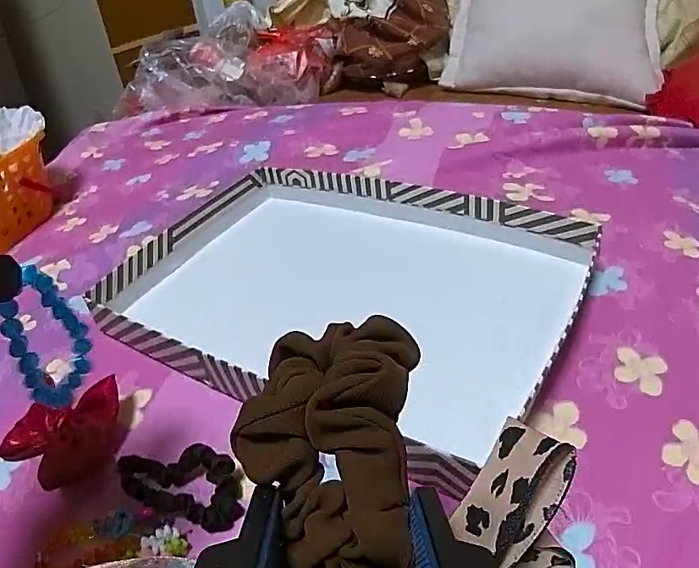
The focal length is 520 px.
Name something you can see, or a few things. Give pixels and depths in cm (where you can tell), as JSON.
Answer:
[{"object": "blue bead bracelet", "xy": [44, 334]}, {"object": "black scrunchie", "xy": [181, 485], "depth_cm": 26.1}, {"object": "brown scrunchie", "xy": [330, 413], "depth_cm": 12.3}, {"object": "leopard-print bow", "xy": [525, 489], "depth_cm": 11.8}]

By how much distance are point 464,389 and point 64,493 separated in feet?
0.820

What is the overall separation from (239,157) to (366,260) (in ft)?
1.032

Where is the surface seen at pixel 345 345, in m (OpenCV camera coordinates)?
(-0.001, 0.016, 0.139)

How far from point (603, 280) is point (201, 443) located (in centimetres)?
30.1

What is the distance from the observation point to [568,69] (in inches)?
31.90

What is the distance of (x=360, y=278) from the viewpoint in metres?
0.390

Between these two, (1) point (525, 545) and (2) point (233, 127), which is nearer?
(1) point (525, 545)

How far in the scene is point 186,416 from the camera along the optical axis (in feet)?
1.000

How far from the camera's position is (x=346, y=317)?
1.166 feet

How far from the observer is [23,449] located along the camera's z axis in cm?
28.8

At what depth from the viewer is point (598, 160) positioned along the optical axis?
1.712 feet

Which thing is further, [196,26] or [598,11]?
[196,26]

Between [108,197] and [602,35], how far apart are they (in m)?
0.857

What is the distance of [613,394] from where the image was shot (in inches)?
10.68

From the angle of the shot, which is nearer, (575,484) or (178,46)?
(575,484)

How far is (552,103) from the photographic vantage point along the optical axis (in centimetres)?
82.1

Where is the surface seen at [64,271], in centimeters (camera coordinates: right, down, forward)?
(-28.9, -2.2, 47.8)
